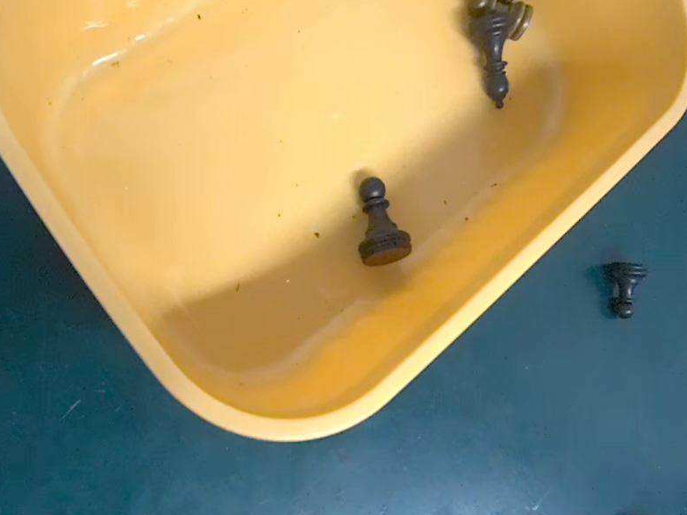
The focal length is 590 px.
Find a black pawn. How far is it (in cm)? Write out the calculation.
Pixel: (387, 243)
Endpoints: (384, 185), (384, 264)
Apparent span = 264 - 185 = 79 px
Actual span ~ 3.2 cm
Depth = focal length * actual span / apparent span = 590 * 3.2 / 79 = 23.9 cm
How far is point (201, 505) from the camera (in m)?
0.215
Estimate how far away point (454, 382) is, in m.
0.248
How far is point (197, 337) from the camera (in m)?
0.220
